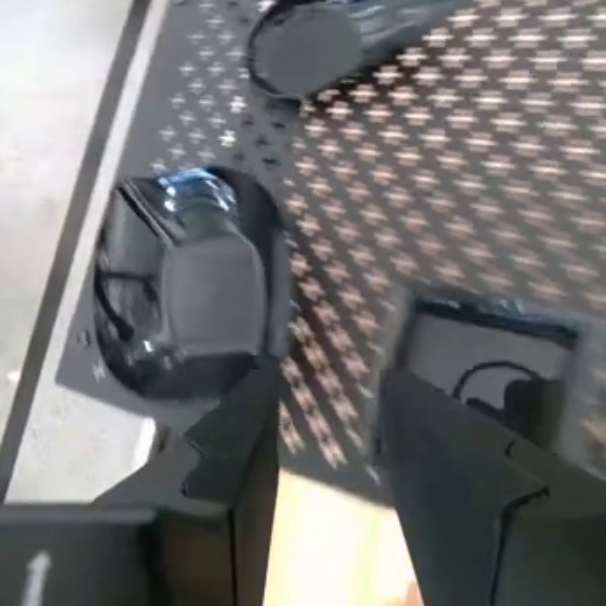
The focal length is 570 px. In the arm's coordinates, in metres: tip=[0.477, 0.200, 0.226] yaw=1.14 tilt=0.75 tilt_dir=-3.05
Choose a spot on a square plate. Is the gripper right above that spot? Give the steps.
Square plate: at (486, 356)
Spot straight below the gripper: (421, 423)
Gap right in the image: about 0.022 m
Gap up in the image: about 0.020 m
Image right, in the arm's axes = (cos(yaw), sin(yaw)) = (cos(1.14), sin(1.14)) = (0.418, 0.909)
Image up, in the arm's axes = (-sin(yaw), cos(yaw)) = (-0.909, 0.418)
Move = gap right * image right + gap up * image up = 0.022 * (0.418, 0.909) + 0.020 * (-0.909, 0.418) = (-0.009, 0.028) m
New position = tip + move = (0.477, 0.200) + (-0.009, 0.028) = (0.468, 0.228) m
Distance to move = sqrt((-0.009)^2 + 0.028^2) = 0.029 m
Lined up (within 0.02 m)? 0.029 >= 0.02, so no
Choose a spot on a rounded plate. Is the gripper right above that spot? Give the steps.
Rounded plate: at (190, 284)
Spot straight below the gripper: (421, 423)
Gap right in the image: about -0.070 m
Gap up in the image: about 0.047 m
Image right, in the arm's axes = (cos(yaw), sin(yaw)) = (cos(1.14), sin(1.14)) = (0.418, 0.909)
Image up, in the arm's axes = (-sin(yaw), cos(yaw)) = (-0.909, 0.418)
Move = gap right * image right + gap up * image up = -0.070 * (0.418, 0.909) + 0.047 * (-0.909, 0.418) = (-0.072, -0.044) m
New position = tip + move = (0.477, 0.200) + (-0.072, -0.044) = (0.405, 0.156) m
Distance to move = sqrt((-0.072)^2 + (-0.044)^2) = 0.084 m
Lined up (within 0.02 m)? 0.084 >= 0.02, so no
